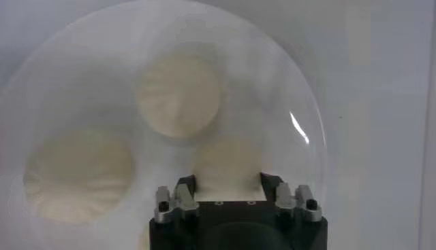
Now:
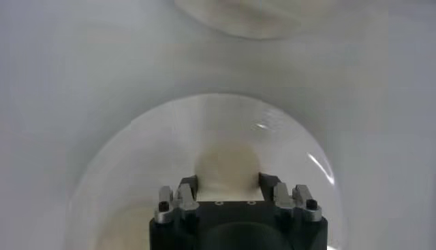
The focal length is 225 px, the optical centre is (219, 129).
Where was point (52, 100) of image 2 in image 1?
out of view
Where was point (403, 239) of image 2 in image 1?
[392, 191]
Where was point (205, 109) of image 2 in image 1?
[165, 20]
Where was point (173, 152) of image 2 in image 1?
[128, 73]
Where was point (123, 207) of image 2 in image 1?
[66, 136]
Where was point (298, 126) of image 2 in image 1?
[277, 49]
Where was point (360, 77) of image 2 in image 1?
[349, 9]
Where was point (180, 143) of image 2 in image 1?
[137, 63]
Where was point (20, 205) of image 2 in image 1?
out of view
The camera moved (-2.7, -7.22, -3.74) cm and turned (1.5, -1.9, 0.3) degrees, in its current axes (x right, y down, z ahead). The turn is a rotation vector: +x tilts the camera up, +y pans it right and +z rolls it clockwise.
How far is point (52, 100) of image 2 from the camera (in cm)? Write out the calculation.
Match in image 1: out of view, so can't triangulate
Depth by eye ≈ 23.4 cm
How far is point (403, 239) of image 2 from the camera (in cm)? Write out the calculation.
Match in image 1: (392, 191)
Lens distortion: small
Without the rotation = (392, 191) rotated by (-1.5, 1.9, -0.3) degrees = (406, 198)
Parallax in y = 198 − 239 = -41 px
Pixels from centre = 198 − 129 = 69 px
Depth = (focal length × move down − pixels from centre × move ahead) ÷ parallax = (225 × (-7.22) − 69 × (-3.74)) ÷ (-41) = (-1624.5 − (-258.06)) ÷ (-41) = -1366.44 ÷ (-41) = 33.3 cm
